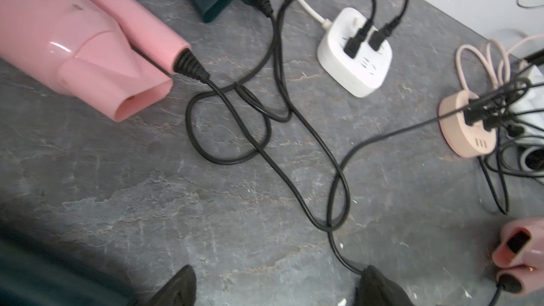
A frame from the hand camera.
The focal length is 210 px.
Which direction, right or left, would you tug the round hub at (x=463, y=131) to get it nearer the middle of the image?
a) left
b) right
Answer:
a) left
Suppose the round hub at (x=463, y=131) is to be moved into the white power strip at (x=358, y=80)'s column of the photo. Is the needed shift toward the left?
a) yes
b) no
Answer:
a) yes
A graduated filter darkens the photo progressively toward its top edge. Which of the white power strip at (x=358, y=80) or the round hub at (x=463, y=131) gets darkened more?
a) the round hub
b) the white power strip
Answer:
b) the white power strip
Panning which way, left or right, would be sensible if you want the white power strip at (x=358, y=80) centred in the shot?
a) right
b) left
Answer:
a) right
